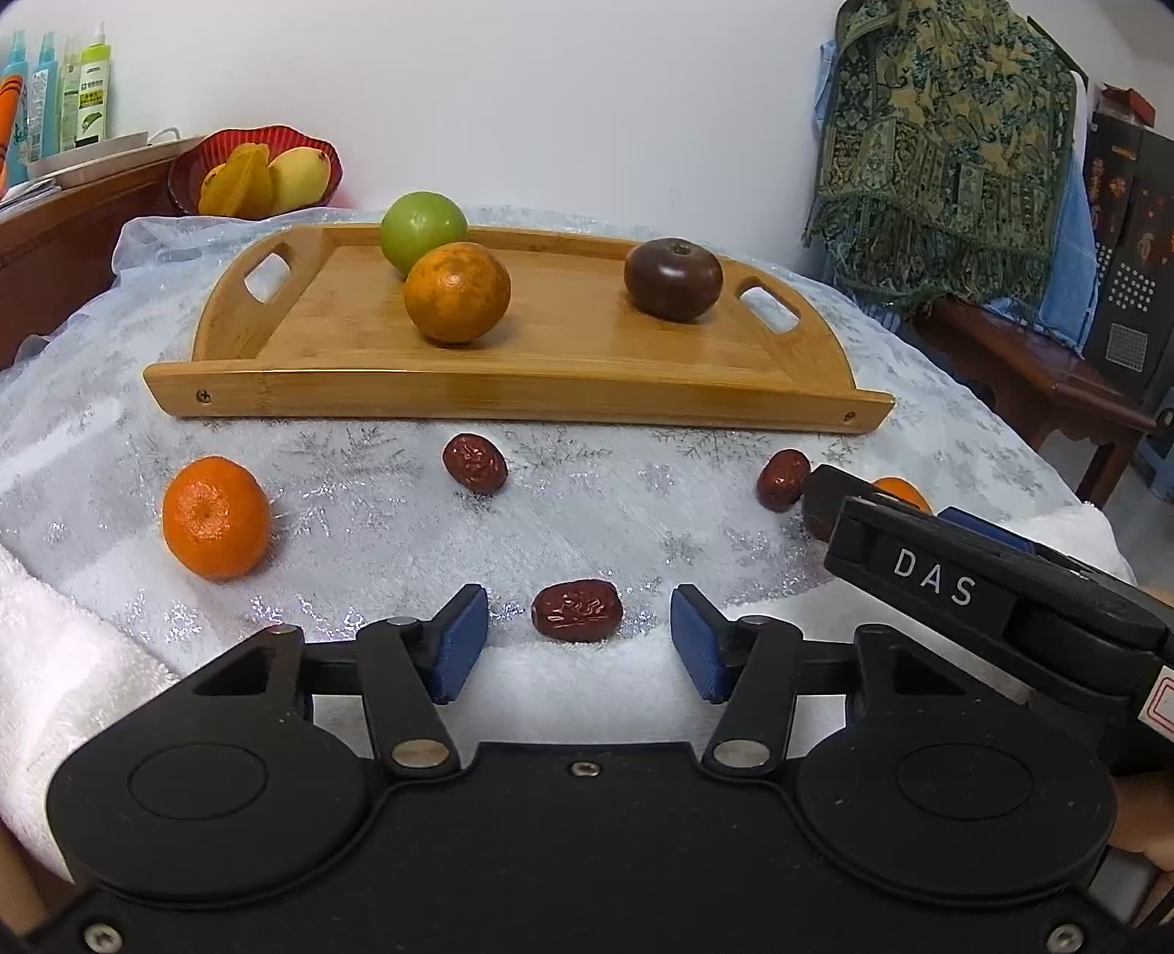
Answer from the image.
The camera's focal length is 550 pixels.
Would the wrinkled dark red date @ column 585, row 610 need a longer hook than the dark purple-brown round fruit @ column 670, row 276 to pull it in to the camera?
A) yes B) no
B) no
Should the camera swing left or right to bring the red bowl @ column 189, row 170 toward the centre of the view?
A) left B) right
A) left
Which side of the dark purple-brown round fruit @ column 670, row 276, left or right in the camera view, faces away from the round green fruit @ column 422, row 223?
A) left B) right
B) right
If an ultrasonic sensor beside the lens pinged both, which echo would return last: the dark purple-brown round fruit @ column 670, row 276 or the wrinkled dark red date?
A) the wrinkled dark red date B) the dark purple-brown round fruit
B) the dark purple-brown round fruit
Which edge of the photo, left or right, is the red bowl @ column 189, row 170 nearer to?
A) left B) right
A) left
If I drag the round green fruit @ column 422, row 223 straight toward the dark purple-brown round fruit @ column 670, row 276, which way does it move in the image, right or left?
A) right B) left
A) right
